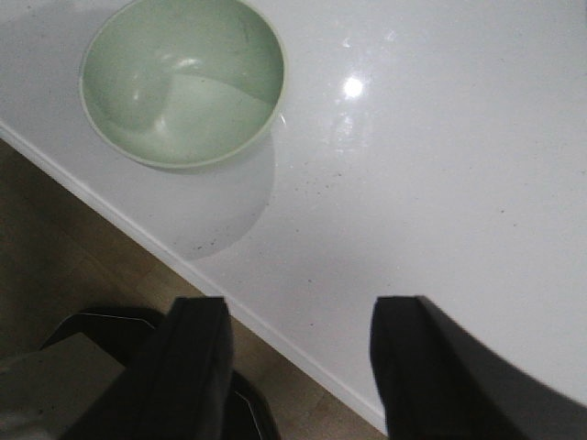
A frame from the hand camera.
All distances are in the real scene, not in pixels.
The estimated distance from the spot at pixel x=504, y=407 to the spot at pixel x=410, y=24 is 362 millimeters.
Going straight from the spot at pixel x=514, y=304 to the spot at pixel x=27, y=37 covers 421 millimeters.
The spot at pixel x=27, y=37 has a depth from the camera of 369 millimeters.
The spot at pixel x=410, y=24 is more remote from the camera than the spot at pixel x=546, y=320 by 71 millimeters.
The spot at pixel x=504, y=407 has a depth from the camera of 71 millimeters.
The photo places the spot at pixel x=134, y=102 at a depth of 322 millimeters.
